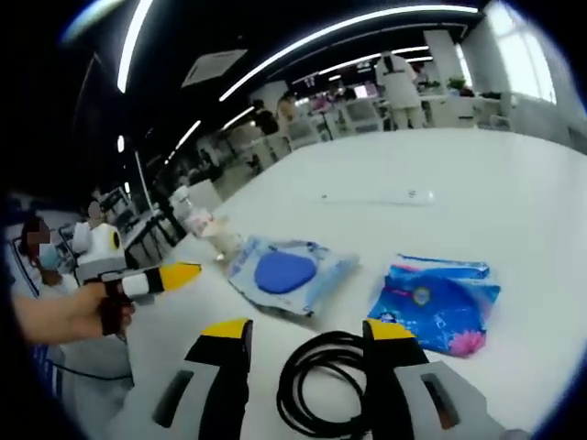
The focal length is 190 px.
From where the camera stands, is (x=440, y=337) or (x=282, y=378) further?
(x=282, y=378)

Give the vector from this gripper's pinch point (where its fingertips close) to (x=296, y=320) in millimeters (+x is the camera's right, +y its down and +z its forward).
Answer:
(-19, 55, 88)

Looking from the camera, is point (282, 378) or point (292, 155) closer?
point (282, 378)

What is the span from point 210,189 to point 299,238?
191.4cm

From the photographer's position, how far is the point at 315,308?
20.2 cm

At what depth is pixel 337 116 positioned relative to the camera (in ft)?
10.169

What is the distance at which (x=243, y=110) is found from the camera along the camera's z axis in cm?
410.9

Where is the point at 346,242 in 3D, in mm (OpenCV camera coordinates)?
(66, 21, 294)

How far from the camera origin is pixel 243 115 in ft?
13.632

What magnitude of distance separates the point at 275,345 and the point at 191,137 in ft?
16.937

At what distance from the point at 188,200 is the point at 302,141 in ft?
8.577

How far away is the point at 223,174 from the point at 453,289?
526.3 centimetres

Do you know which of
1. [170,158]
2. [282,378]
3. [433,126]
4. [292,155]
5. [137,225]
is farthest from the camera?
[170,158]

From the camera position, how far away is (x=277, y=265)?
295 mm

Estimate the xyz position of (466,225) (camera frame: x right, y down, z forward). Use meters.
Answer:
(0.239, -0.006, 0.210)

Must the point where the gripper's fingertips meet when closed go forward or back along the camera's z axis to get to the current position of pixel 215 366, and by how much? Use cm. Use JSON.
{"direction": "back", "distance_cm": 7.2}

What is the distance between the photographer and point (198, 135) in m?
3.912

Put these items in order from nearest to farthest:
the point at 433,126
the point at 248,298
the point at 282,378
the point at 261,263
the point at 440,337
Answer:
the point at 440,337, the point at 282,378, the point at 248,298, the point at 261,263, the point at 433,126

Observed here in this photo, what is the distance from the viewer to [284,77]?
12.843 feet

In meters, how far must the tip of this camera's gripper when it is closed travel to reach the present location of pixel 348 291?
0.105

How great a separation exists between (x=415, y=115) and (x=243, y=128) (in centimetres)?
401.3

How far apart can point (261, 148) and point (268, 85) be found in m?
1.949

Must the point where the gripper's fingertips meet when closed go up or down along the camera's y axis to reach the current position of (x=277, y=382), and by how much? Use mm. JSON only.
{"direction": "down", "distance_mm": 105}

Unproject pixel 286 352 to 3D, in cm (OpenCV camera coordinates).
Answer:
(-1.8, 13.7, 18.3)

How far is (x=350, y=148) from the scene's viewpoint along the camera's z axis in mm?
714

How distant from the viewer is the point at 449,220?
0.233 m

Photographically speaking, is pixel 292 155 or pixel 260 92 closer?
pixel 292 155
